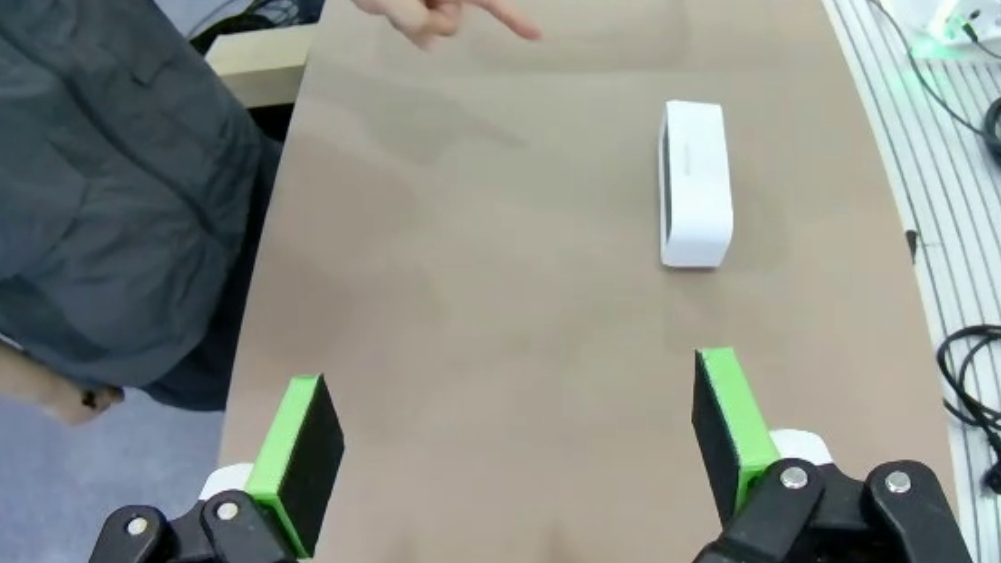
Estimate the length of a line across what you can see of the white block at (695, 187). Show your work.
Physical size ≈ 13.7 cm
Endpoints: (695, 104), (695, 267)
Size in the image = 267 - 104 = 163 px
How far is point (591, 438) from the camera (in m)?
0.468
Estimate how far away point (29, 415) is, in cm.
141.5
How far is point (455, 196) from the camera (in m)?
0.592
